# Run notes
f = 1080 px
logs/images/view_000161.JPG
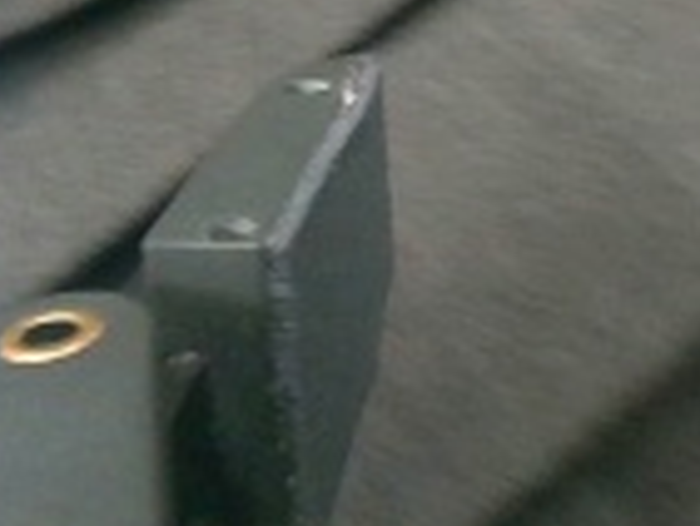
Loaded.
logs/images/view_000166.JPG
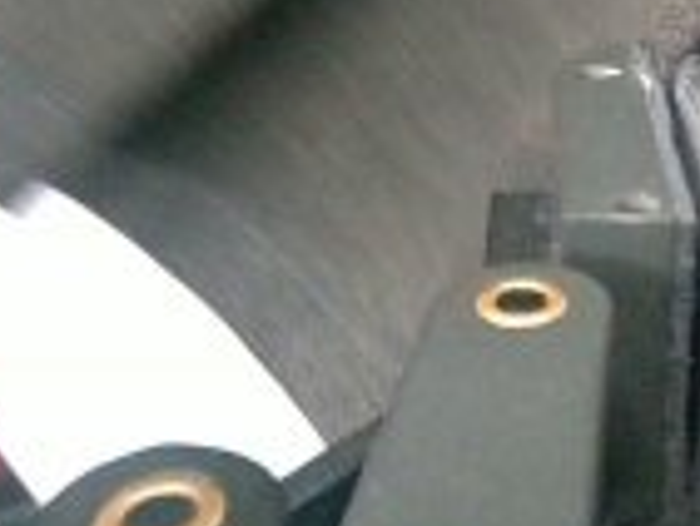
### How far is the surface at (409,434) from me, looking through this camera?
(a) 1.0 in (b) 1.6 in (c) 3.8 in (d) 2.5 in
(d)

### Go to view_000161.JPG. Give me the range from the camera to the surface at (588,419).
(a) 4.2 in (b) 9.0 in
(a)

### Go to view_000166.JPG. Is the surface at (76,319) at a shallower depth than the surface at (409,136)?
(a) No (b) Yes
(a)

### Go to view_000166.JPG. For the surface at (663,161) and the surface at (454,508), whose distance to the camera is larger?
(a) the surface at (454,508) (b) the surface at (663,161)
(b)

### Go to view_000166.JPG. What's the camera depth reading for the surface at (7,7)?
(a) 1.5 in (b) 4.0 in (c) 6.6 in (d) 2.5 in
(c)

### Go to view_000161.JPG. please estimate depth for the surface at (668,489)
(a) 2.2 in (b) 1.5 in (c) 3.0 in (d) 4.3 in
(d)

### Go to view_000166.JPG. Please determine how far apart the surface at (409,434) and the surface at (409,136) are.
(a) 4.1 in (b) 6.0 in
(a)

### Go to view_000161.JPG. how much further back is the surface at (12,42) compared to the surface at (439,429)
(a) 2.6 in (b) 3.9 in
(b)

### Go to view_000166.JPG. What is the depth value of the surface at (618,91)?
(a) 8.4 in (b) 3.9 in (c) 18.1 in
(b)

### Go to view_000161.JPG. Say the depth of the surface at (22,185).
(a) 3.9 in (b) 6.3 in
(b)

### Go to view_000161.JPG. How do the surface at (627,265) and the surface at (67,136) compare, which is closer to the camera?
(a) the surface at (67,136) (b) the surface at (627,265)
(b)

